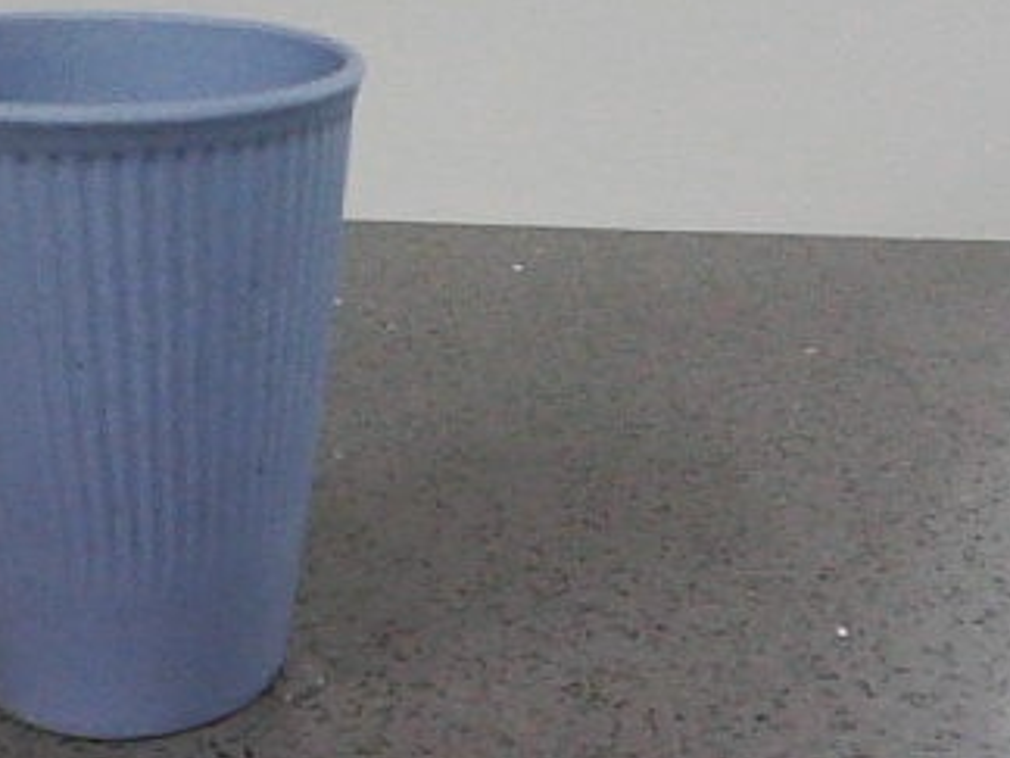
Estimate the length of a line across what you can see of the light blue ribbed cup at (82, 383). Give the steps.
True size ≈ 12.8 cm
Endpoints: (82, 14), (82, 737)
Size in pixels = 737 − 14 = 723 px
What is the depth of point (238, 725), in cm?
26.8
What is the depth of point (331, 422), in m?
0.39
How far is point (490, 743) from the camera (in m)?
0.26
